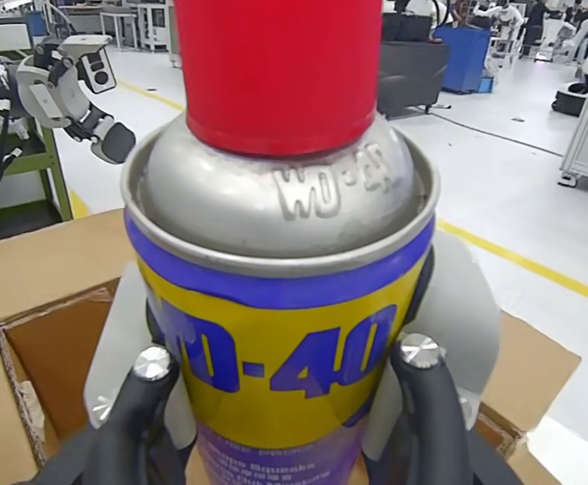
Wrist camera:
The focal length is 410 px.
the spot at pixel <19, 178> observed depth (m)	1.677
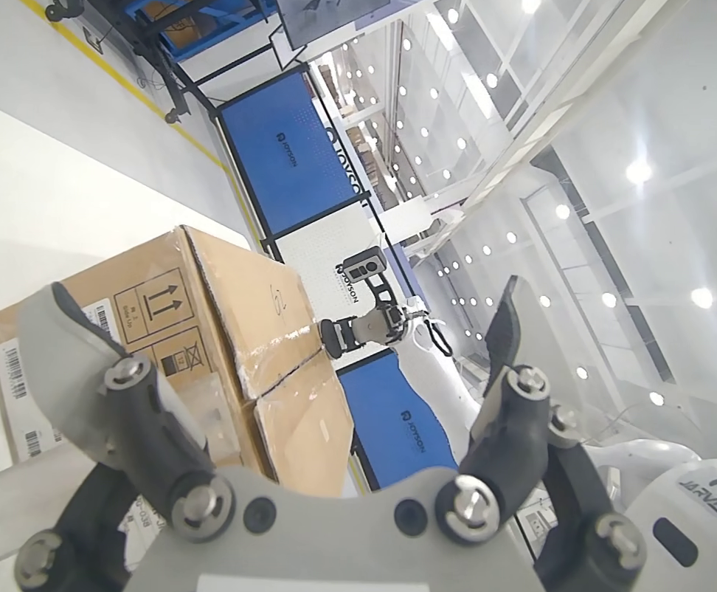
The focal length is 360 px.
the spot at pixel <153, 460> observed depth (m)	0.069
